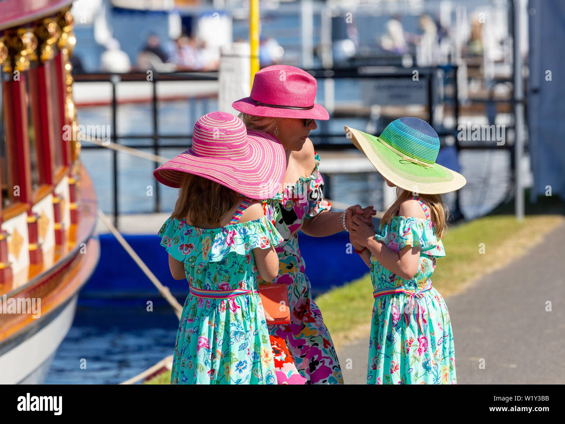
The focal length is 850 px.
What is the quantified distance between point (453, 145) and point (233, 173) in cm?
754

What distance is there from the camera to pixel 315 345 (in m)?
3.11

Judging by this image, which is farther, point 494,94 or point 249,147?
point 494,94

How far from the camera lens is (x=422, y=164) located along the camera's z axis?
3.03 m

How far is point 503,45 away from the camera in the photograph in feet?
74.3

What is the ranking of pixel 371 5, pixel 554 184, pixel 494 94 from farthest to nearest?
1. pixel 371 5
2. pixel 494 94
3. pixel 554 184

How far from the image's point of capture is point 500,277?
7010mm

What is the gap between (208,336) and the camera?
9.20 ft

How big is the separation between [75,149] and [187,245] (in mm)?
4253

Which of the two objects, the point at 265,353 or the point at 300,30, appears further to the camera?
the point at 300,30

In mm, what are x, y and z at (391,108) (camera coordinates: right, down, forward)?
(2240, -2134, 17467)

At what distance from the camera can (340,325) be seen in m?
5.73

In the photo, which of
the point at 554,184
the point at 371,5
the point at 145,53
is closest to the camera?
the point at 554,184

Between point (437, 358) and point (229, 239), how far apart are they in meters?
0.85

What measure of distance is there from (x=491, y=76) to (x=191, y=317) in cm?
1880

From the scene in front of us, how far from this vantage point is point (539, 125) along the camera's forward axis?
10248 millimetres

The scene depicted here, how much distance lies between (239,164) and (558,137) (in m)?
8.12

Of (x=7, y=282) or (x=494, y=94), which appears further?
(x=494, y=94)

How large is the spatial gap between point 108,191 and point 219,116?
39.5 feet

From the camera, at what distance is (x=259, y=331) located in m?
2.85

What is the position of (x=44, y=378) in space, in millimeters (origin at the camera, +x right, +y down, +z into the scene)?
(-1577, 1102, 5622)

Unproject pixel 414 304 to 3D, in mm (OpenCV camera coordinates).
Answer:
(456, 322, 2935)

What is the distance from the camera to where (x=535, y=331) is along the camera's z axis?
5.53m
